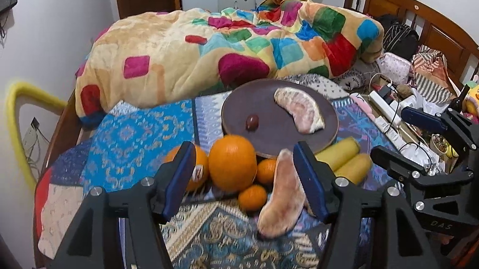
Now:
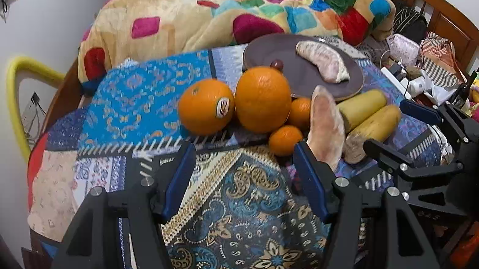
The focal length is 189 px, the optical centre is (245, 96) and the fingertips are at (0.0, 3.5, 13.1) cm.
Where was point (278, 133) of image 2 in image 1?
[246, 192]
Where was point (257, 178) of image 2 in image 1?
[228, 227]
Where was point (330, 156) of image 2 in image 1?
[290, 212]
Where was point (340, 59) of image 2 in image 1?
[315, 107]
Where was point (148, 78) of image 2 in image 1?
[139, 131]
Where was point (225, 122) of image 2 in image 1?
[202, 182]
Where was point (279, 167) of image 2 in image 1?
[247, 218]
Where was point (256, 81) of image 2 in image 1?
[225, 152]
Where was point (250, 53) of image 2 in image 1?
[228, 107]
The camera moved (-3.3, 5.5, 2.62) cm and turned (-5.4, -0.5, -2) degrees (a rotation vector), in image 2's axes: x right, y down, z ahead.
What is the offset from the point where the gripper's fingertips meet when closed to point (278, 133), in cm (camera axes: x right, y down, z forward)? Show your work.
Same point in image 1: (246, 192)
Lens distortion: too large to triangulate
Estimated depth ≈ 17.1 cm
Right of the camera = (x − centre x) × depth / focal length = (278 − 245) × 17.1 / 189 = 3.0 cm
Down from the camera = (y − centre y) × depth / focal length = (133 − 96) × 17.1 / 189 = 3.3 cm
From the fingertips = (right, down, depth) − fingertips = (3.0, 3.3, 17.1) − (0.0, 3.5, 13.1) = (3.0, -0.2, 4.0) cm
Is that point where the fingertips would close? no
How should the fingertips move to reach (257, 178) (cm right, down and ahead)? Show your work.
Same point in image 1: (228, 227)
Lens distortion: too large to triangulate
Estimated depth ≈ 16.2 cm
Right of the camera ≈ 1.1 cm
Down from the camera ≈ 7.6 cm
From the fingertips = (right, down, depth) − fingertips = (1.1, 7.6, 16.2) − (0.0, 3.5, 13.1) = (1.1, 4.1, 3.1) cm
Is that point where the fingertips would close? no
